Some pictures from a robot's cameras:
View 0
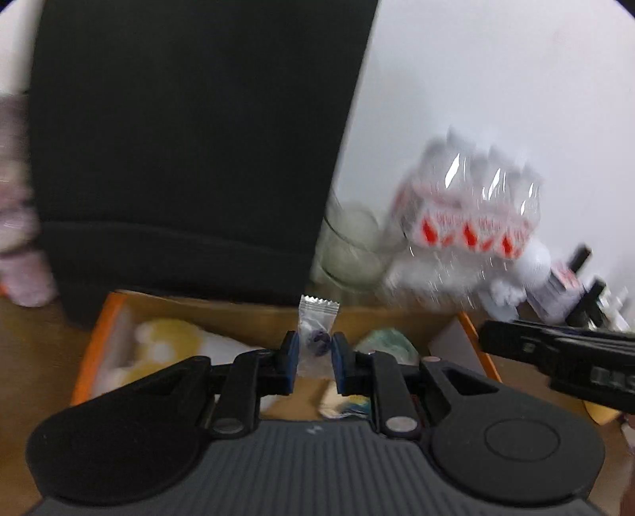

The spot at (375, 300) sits 35.4 cm from the camera.
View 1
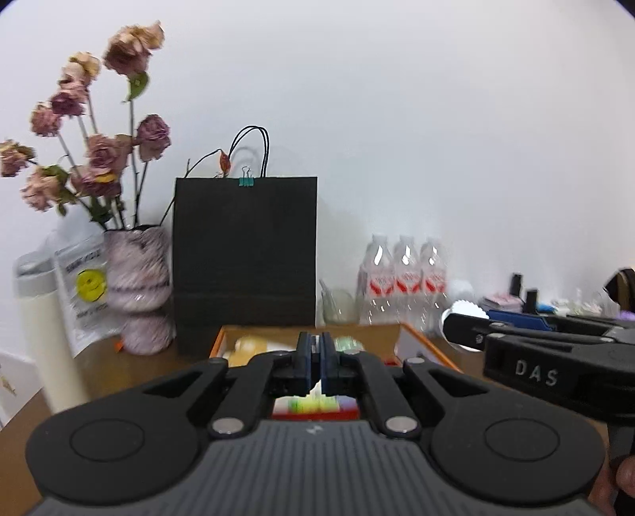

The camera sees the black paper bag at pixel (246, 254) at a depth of 48.9 cm.
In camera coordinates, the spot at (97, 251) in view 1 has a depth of 48.8 cm.
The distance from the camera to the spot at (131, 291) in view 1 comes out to 45.3 cm.
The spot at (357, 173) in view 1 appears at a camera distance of 59.0 cm.
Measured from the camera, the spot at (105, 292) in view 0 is 22.0 cm away.
